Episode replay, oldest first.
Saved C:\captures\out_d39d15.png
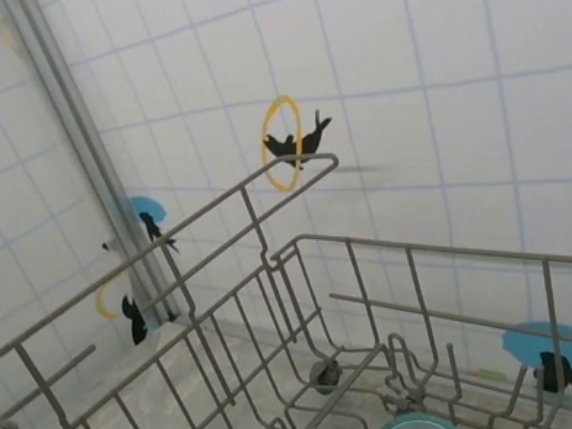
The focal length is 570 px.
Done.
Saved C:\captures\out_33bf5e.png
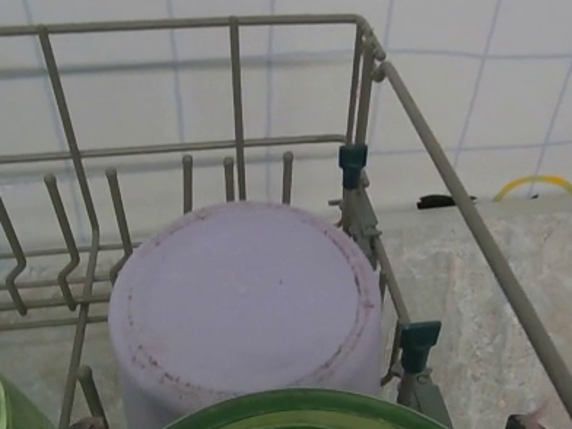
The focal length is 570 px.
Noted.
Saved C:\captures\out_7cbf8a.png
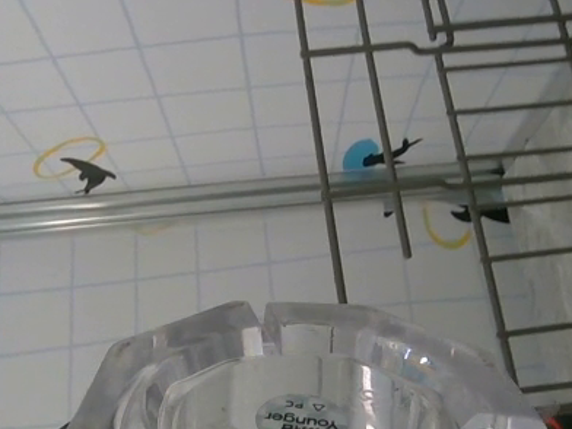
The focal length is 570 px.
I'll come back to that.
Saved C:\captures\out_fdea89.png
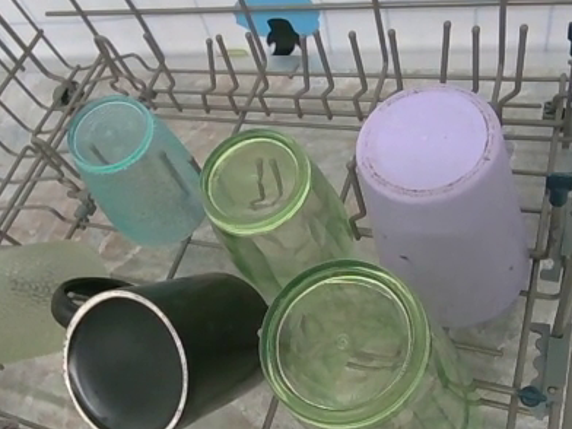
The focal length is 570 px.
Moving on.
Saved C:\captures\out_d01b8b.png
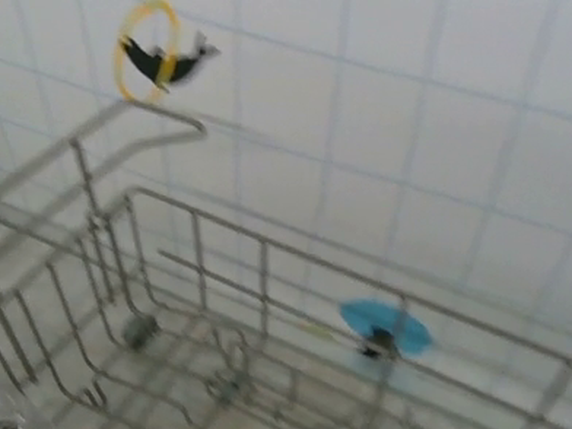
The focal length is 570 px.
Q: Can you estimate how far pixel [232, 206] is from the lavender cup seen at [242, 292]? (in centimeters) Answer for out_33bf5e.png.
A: 2.8
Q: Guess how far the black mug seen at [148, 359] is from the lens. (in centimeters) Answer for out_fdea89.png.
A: 28.0
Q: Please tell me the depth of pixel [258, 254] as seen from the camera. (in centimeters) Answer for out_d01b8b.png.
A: 55.2
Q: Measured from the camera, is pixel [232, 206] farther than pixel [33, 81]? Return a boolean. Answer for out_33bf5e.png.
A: False
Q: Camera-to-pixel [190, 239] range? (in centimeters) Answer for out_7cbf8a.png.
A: 70.9
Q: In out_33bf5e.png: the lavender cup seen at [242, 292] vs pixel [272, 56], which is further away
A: pixel [272, 56]
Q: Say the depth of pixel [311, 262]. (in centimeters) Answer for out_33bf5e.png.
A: 13.1
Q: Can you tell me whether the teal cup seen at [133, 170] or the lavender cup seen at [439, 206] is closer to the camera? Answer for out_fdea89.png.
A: lavender cup
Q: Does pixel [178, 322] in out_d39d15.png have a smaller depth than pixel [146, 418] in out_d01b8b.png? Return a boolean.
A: False
